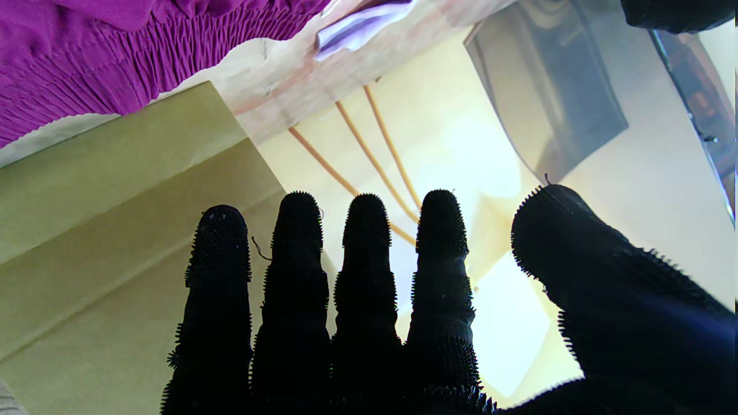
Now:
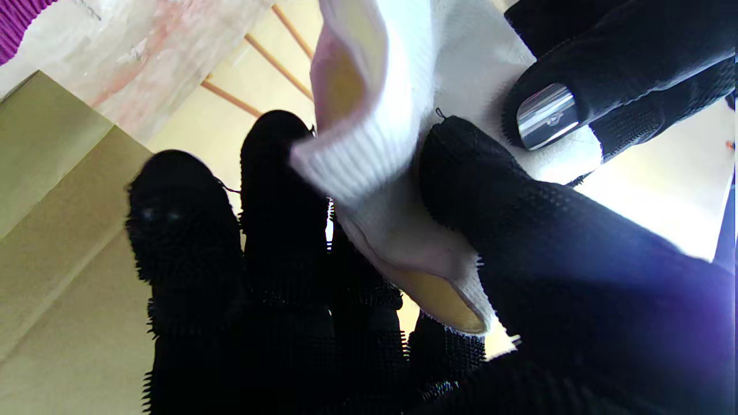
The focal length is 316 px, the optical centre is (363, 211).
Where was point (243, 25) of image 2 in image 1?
[338, 93]
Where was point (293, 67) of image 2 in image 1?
[366, 135]
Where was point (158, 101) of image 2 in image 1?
[258, 131]
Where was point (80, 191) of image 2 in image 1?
[202, 181]
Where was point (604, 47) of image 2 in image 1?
moved
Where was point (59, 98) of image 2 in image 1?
[214, 105]
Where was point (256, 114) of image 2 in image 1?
[325, 165]
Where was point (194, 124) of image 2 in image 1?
[269, 158]
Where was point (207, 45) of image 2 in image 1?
[311, 100]
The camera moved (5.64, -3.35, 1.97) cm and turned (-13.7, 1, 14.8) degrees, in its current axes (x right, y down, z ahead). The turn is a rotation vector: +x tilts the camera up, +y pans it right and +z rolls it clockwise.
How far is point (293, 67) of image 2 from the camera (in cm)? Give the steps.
Same point in image 1: (366, 135)
Lens distortion: small
With the camera's turn undone = (366, 135) rotated by (13.7, -1, -14.8) degrees = (329, 52)
Parallax in x = 329 - 293 = 36 px
Pixels from centre = 329 - 363 = -34 px
Depth = (focal length * move right - pixels from centre * move ahead) / parallax = (316 * 5.64 - (-34) * 1.97) / 36 = (1782.24 - (-66.98)) / 36 = 1849.22 / 36 = 51.4 cm
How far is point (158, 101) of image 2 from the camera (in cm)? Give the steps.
Same point in image 1: (258, 131)
Lens distortion: small
With the camera's turn undone = (258, 131) rotated by (13.7, -1, -14.8) degrees = (214, 78)
Parallax in x = 214 - 158 = 56 px
Pixels from centre = 214 - 363 = -149 px
Depth = (focal length * move right - pixels from centre * move ahead) / parallax = (316 * 5.64 - (-149) * 1.97) / 56 = (1782.24 - (-293.53)) / 56 = 2075.77 / 56 = 37.1 cm
